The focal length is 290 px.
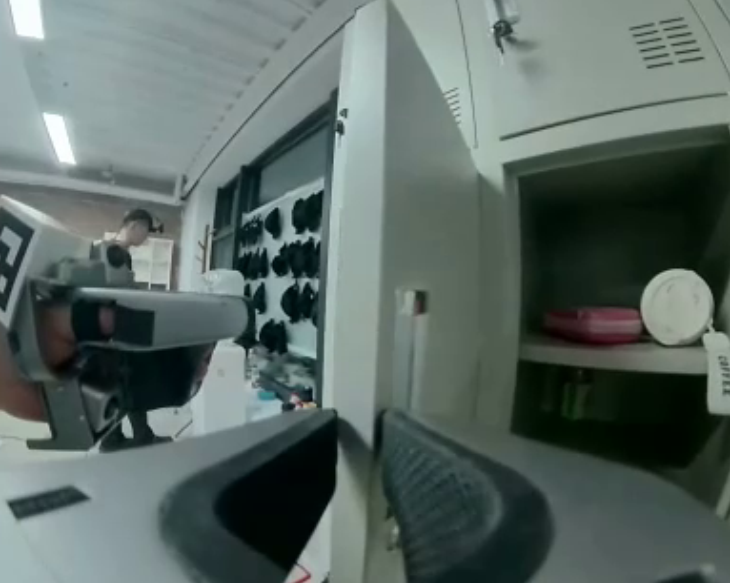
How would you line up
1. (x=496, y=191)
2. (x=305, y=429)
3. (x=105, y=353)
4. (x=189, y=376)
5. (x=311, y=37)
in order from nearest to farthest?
(x=305, y=429) → (x=105, y=353) → (x=189, y=376) → (x=496, y=191) → (x=311, y=37)

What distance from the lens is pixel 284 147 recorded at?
2.358 m

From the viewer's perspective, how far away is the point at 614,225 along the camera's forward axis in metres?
0.428

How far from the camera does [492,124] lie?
0.290 m

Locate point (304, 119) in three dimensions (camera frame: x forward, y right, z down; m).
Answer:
(2.023, -0.490, -1.377)

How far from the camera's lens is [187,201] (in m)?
3.839

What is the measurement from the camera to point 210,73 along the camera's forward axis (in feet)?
5.636

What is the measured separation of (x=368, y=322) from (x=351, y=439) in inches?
1.90

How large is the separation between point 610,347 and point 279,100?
2271 millimetres

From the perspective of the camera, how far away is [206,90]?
191.9cm

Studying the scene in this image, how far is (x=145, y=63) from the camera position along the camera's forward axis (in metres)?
1.462

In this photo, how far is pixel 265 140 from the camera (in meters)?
2.331

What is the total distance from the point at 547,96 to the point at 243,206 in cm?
315.8

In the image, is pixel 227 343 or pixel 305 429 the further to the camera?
pixel 227 343

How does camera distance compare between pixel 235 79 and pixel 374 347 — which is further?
pixel 235 79

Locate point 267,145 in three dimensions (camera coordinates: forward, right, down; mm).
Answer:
(2446, -935, -1386)

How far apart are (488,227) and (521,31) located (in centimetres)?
26.0

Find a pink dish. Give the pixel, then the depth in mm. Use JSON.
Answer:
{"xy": [593, 324], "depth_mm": 297}
